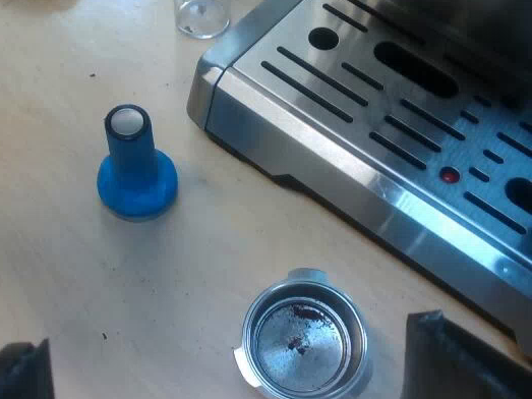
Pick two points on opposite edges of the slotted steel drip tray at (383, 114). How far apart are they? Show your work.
Physical size ≈ 13.4 cm
Edge pixels: (357, 220), (476, 46)
Apparent size = √((476 − 357)² + (220 − 46)²) = 211 px
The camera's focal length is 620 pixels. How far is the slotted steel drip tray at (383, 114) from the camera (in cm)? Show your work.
Distance from the camera = focal length × physical size / apparent size = 620 × 13.4 / 211 = 39.4 cm
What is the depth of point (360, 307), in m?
0.367
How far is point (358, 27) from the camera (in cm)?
39.7
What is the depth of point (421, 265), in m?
0.353
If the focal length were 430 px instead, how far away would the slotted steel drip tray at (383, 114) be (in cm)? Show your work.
Distance from the camera = focal length × physical size / apparent size = 430 × 13.4 / 211 = 27.3 cm
